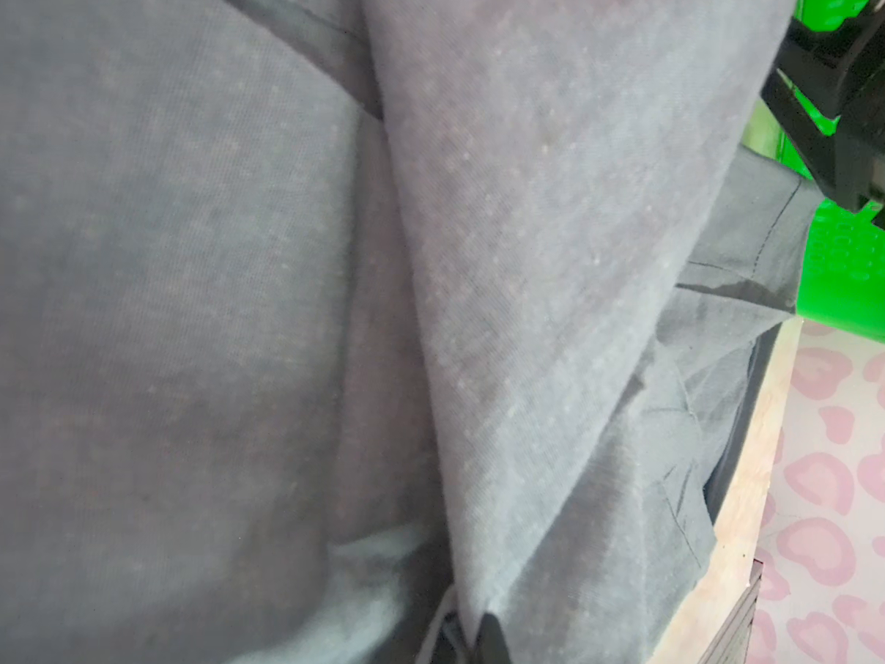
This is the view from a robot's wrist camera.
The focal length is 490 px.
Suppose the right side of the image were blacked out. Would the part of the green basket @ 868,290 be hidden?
Yes.
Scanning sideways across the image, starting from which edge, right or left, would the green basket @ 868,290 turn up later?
Left.
